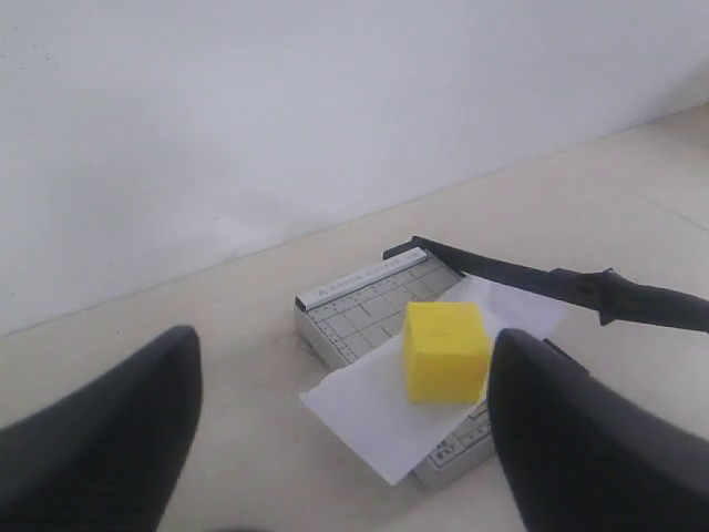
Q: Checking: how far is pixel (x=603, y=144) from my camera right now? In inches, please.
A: 37.2
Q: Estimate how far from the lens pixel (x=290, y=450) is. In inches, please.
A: 18.2
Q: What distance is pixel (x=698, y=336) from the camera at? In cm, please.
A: 58.5
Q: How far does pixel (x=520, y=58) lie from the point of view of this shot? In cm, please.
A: 74.2
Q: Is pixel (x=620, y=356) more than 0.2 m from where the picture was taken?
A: yes
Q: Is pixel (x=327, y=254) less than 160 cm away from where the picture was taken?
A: yes
